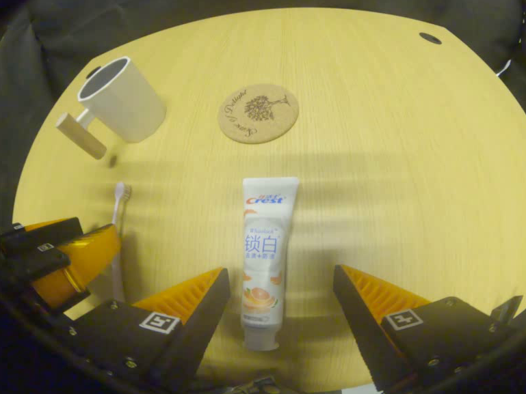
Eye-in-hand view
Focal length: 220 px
> Hey, how wide's the coaster @ (258, 113) (cm)? No need to be exact. Return JSON.
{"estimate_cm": 9}
> What's the camera's distance to the toothbrush @ (121, 191) (cm)? No need to be exact. Return JSON.
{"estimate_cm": 19}
> What's the distance to the cup @ (118, 97) from the camera position (cm)? No need to be exact. Return JSON.
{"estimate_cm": 15}
